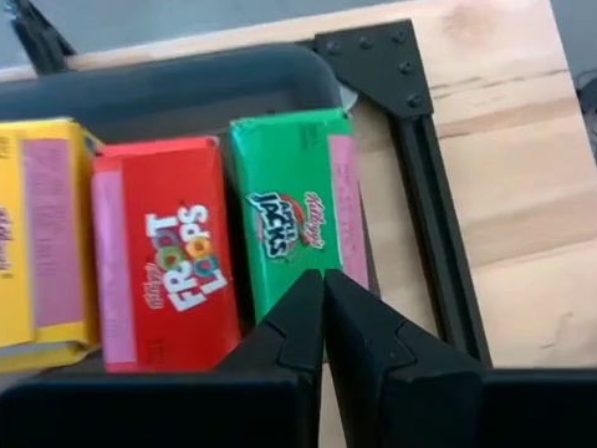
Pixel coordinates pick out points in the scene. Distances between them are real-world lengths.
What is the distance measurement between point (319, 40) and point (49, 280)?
197 millimetres

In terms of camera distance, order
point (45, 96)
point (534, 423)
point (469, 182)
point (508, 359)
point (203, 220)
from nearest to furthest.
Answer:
1. point (534, 423)
2. point (203, 220)
3. point (45, 96)
4. point (508, 359)
5. point (469, 182)

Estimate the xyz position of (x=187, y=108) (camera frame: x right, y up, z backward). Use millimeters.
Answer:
(-69, 71, -248)

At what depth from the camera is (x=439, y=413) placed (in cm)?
4.3

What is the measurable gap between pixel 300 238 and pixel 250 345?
63 millimetres

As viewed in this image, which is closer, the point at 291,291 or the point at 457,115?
the point at 291,291

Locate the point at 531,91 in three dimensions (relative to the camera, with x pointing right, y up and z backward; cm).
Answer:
(15.8, 9.0, -27.4)

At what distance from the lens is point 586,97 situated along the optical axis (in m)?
1.19

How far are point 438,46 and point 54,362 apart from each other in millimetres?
276

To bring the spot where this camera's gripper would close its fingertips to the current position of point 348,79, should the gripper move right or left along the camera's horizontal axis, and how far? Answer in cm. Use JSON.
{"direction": "right", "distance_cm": 2.1}

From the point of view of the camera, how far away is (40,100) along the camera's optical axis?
0.725 feet

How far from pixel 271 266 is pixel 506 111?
228 millimetres

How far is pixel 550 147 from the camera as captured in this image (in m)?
0.27

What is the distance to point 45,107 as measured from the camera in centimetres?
22.2

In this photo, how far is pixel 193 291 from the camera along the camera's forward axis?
11.6 centimetres

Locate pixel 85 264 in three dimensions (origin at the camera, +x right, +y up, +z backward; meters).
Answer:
(-0.064, -0.012, -0.120)

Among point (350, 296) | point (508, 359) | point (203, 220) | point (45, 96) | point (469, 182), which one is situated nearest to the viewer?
point (350, 296)

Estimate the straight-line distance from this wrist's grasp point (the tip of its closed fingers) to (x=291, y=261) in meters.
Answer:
0.02

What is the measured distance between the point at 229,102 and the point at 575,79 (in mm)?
1344

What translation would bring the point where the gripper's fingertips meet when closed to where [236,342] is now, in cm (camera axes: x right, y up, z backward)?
(-2.7, -1.7, -0.9)

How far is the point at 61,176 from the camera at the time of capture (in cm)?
11.9

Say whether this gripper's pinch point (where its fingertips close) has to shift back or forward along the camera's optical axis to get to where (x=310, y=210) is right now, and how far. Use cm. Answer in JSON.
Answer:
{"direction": "forward", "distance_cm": 1.9}

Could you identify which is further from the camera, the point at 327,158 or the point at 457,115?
the point at 457,115

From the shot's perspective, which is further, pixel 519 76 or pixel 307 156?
pixel 519 76

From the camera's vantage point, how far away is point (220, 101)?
0.25 meters

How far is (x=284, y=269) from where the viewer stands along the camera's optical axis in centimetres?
12.3

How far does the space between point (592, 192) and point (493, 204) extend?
70 millimetres
